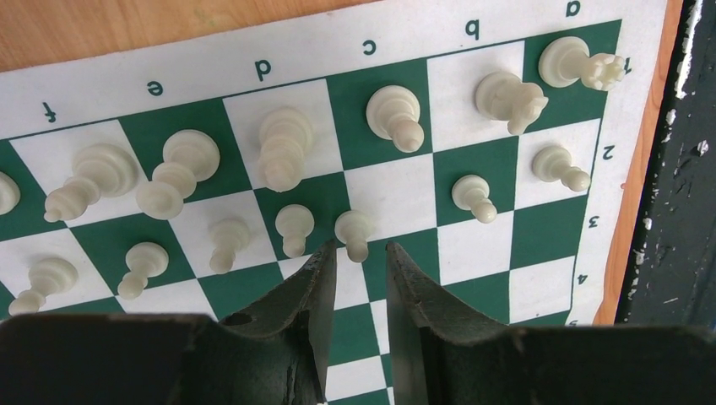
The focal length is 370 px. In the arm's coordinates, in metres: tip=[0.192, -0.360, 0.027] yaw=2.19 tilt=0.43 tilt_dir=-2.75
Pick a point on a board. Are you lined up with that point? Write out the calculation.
Board: pixel (520, 263)
Going straight down, the gripper lands at: (361, 248)
Gap right in the picture: about 0.085 m
Gap up in the picture: about -0.026 m
Picture right, in the arm's axes = (cos(yaw), sin(yaw)) = (cos(2.19), sin(2.19)) = (-0.580, 0.814)
Picture up, in the arm's axes = (-sin(yaw), cos(yaw)) = (-0.814, -0.580)
Move = gap right * picture right + gap up * picture up = 0.085 * (-0.580, 0.814) + (-0.026) * (-0.814, -0.580) = (-0.028, 0.084) m
Goal = tip + move = (0.192, -0.360) + (-0.028, 0.084) = (0.164, -0.276) m
Length of the move = sqrt((-0.028)^2 + 0.084^2) = 0.089 m
Lined up (within 0.02 m)? 0.089 >= 0.02, so no
